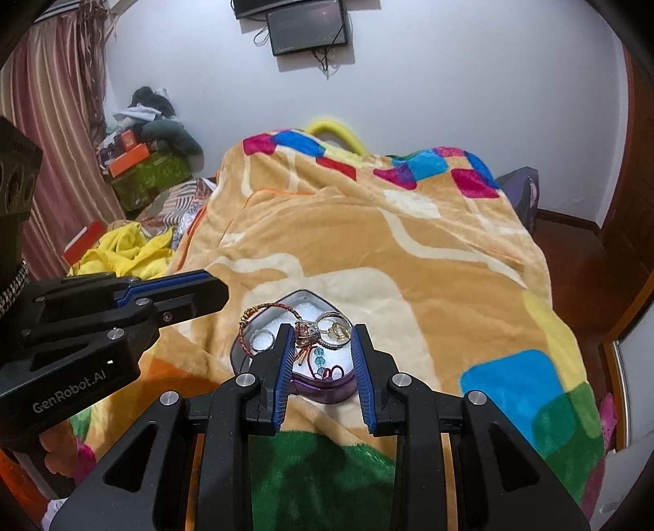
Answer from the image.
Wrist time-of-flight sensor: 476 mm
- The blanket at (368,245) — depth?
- Somewhere near 28.3cm.
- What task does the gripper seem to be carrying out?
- Handling a small container of jewelry
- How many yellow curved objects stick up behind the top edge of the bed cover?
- Just one
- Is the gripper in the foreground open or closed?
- The gripper is open.
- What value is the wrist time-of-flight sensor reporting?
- The wrist time-of-flight sensor reports 476 mm.
